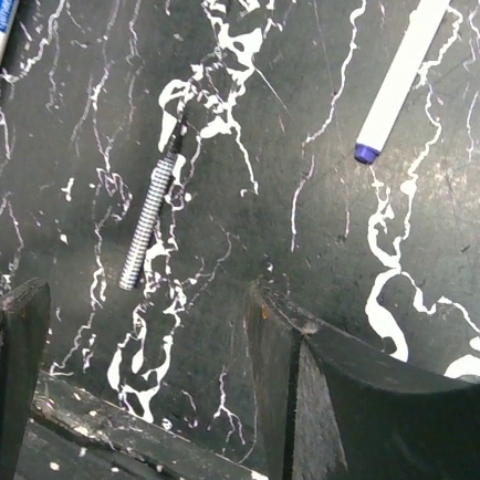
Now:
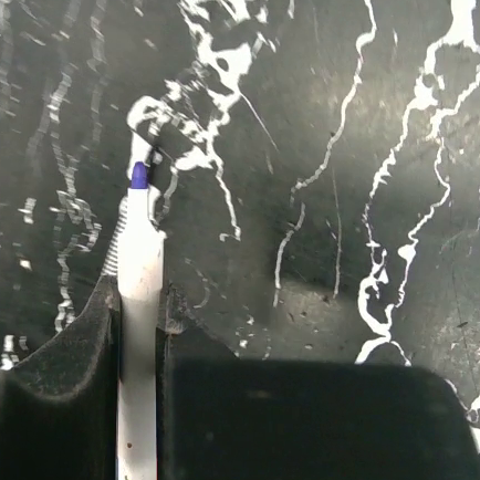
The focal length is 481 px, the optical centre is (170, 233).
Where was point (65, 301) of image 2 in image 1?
[99, 269]
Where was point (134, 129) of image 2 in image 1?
[164, 108]
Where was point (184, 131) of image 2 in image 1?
[207, 104]
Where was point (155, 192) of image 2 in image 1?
[182, 160]
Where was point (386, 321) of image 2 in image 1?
[395, 253]
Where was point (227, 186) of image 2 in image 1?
[245, 147]
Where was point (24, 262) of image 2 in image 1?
[63, 237]
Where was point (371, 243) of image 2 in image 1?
[375, 183]
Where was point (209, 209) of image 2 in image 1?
[230, 169]
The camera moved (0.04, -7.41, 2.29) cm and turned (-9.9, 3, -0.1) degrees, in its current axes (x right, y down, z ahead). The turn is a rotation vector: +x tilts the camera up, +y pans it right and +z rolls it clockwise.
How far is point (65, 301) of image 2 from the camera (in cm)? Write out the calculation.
Same point in image 1: (99, 269)
Lens distortion: small
Without the rotation = (99, 269) rotated by (9.9, -3, 0.1) degrees = (73, 185)
Parallax in y = 185 - 301 = -116 px
Pixels from centre = 185 - 233 = -48 px
Depth = (focal length * move down - pixels from centre * move ahead) / parallax = (481 * (-7.41) - (-48) * 2.29) / (-116) = (-3564.21 - (-109.92)) / (-116) = -3454.29 / (-116) = 29.8 cm
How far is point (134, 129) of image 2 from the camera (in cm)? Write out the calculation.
Same point in image 1: (164, 108)
Lens distortion: small
Without the rotation = (164, 108) rotated by (9.9, -3, 0.1) degrees = (138, 14)
Parallax in y = 14 - 129 = -115 px
Pixels from centre = 14 - 233 = -219 px
Depth = (focal length * move down - pixels from centre * move ahead) / parallax = (481 * (-7.41) - (-219) * 2.29) / (-115) = (-3564.21 - (-501.51)) / (-115) = -3062.7 / (-115) = 26.6 cm
